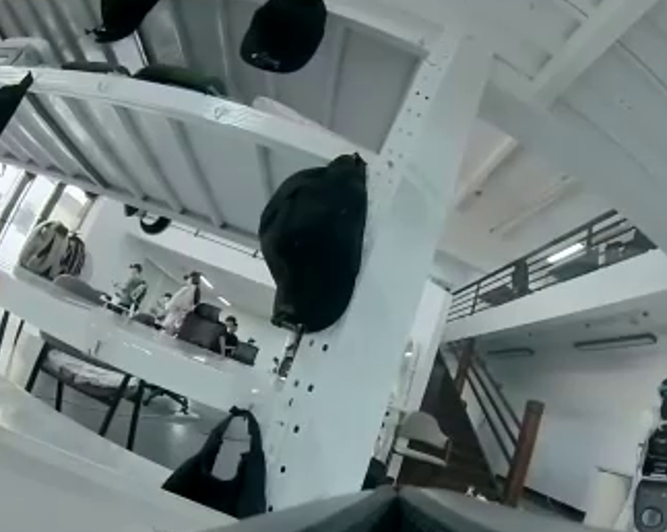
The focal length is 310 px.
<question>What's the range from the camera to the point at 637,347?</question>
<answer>2.60 m</answer>
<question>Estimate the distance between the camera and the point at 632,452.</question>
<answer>2.00 m</answer>
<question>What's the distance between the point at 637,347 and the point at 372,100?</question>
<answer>4.12 m</answer>
